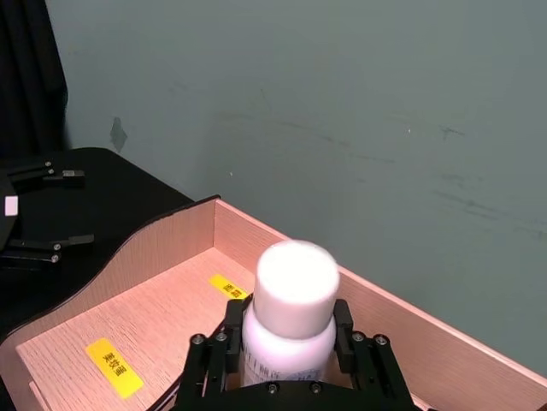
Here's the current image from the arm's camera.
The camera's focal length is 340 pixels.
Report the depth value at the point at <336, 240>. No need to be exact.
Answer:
Approximately 426 millimetres.
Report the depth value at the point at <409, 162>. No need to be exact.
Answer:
Approximately 336 millimetres.
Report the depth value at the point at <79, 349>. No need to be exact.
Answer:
Approximately 222 millimetres.
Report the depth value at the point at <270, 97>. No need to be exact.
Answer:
Approximately 422 millimetres.
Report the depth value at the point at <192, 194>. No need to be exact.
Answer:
Approximately 599 millimetres.
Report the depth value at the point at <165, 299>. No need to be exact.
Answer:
Approximately 270 millimetres.
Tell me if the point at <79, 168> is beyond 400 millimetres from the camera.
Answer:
Yes.
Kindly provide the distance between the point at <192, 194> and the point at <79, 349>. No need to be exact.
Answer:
Approximately 395 millimetres.
